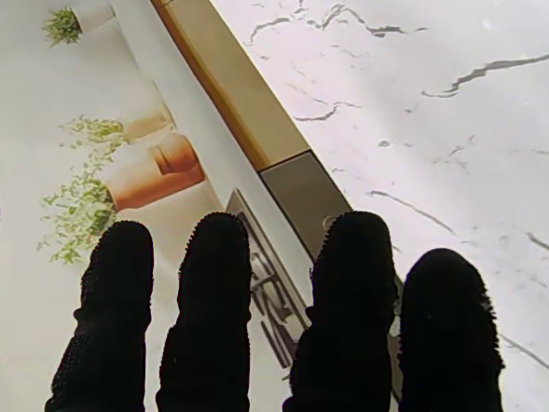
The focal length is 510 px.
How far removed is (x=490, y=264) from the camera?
29.1cm

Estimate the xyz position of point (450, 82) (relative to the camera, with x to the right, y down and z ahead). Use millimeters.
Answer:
(81, -57, 256)

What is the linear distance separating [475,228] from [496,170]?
4.7cm

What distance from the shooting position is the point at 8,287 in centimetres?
62.8

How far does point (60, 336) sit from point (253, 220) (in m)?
0.28

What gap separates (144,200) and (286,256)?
0.21 meters

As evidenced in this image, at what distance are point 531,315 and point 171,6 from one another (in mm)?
778

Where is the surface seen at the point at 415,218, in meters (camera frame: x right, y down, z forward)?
(0.090, 0.009, 0.351)

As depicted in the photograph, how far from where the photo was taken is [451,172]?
0.944ft

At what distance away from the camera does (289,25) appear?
411mm

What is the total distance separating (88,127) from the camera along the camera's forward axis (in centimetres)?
75.8

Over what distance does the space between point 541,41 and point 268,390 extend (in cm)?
44.0

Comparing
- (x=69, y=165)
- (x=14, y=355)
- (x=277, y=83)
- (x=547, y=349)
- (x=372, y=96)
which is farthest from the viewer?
(x=69, y=165)

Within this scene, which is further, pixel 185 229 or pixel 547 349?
pixel 185 229

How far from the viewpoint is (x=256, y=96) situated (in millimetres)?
761

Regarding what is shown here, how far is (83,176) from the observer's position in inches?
28.03

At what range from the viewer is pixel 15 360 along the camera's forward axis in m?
0.57

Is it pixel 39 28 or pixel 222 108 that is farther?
pixel 39 28

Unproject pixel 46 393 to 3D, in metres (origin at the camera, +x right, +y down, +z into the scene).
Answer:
(-0.265, 0.219, 0.551)

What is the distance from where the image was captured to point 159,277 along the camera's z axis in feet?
2.03

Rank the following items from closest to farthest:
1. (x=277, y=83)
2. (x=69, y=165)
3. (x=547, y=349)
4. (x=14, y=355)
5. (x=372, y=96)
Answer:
(x=547, y=349) < (x=372, y=96) < (x=277, y=83) < (x=14, y=355) < (x=69, y=165)

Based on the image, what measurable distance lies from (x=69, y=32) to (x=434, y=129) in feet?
2.57

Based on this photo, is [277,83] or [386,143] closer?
[386,143]
